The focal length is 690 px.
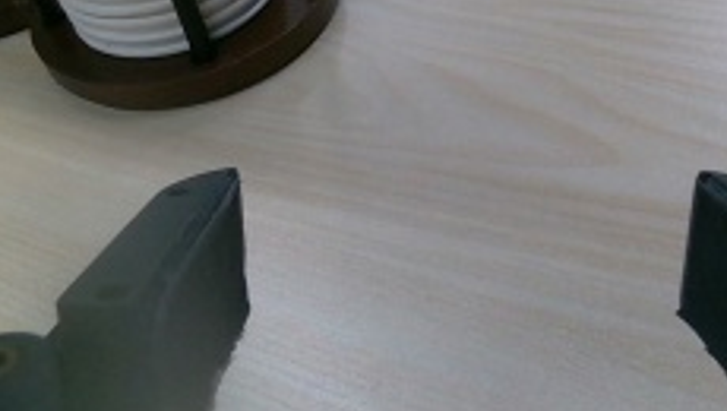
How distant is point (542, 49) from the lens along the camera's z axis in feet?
0.687

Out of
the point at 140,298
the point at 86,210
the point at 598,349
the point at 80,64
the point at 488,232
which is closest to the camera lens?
the point at 140,298

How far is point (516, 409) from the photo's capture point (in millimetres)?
144

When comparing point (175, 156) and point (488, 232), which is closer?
point (488, 232)

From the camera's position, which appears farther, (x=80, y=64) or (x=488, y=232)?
(x=80, y=64)

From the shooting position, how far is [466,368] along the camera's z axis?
15.2 centimetres

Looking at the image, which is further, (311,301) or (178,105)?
(178,105)

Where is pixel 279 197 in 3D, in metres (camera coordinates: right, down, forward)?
(-0.022, -0.002, 0.189)

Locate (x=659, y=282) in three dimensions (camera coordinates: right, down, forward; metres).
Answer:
(0.068, 0.018, 0.156)

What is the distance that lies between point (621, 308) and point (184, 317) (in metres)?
0.110

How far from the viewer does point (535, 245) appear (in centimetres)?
16.7

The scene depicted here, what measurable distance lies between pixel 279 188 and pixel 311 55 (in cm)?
5.5

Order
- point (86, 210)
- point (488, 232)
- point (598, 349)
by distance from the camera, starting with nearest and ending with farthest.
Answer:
point (598, 349), point (488, 232), point (86, 210)

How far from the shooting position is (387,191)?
18.5 cm

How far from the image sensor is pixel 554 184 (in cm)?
17.7

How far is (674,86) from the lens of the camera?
191mm

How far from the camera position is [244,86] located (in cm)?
21.7

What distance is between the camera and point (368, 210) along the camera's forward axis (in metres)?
0.182

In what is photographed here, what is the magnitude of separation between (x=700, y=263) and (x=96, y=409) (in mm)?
75

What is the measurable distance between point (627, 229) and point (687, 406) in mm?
45

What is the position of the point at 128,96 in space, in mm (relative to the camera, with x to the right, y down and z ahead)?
(-72, -34, 214)

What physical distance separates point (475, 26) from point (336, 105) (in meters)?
0.054

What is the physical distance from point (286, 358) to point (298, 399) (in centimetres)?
1.0
